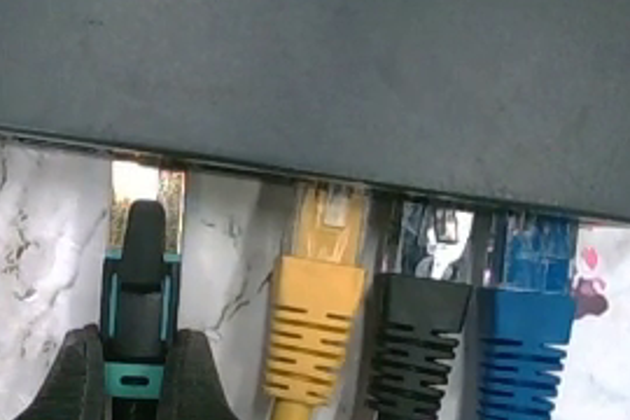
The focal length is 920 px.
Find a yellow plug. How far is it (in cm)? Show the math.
Location: (320, 278)
Opposite edges: (270, 316), (349, 338)
Span in the image = sqrt((349 - 270)^2 + (338 - 316)^2) = 82 px
Actual span: about 1.3 cm
Depth = focal length * actual span / span in the image = 920 * 1.3 / 82 = 14.6 cm
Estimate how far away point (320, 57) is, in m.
0.14
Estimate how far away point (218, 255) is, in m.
0.15
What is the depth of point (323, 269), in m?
0.14
